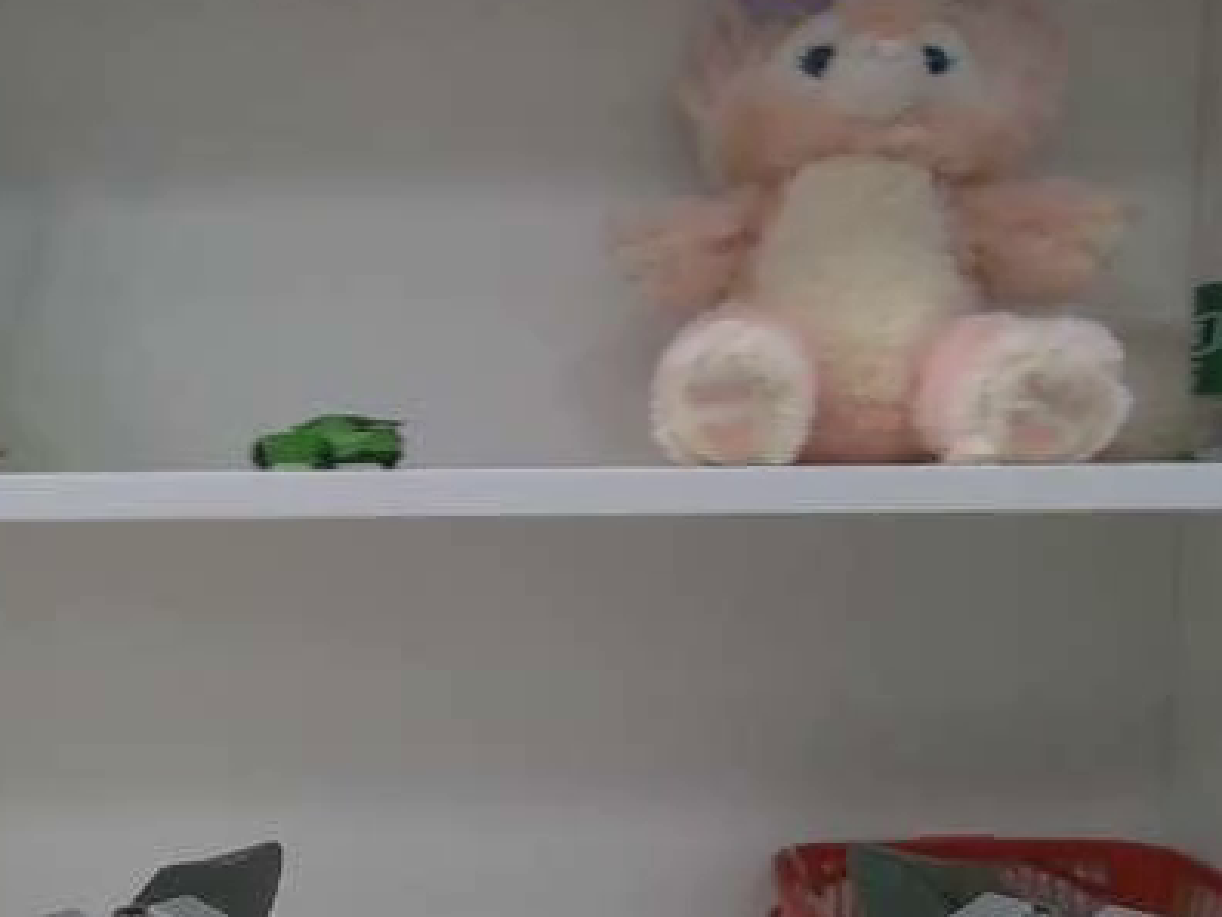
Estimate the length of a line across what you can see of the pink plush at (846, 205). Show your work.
Physical span ≈ 20.7 cm
Edges: (677, 205), (1118, 205)
Apparent span = 1118 − 677 = 441 px
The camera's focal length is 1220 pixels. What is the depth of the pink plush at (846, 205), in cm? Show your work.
Distance = focal length × physical span / apparent span = 1220 × 20.7 / 441 = 57.3 cm
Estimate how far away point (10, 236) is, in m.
0.705
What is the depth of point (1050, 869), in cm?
73.2
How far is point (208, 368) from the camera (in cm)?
71.2
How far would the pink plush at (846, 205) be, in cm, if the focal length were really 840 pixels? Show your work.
Distance = focal length × physical span / apparent span = 840 × 20.7 / 441 = 39.4 cm
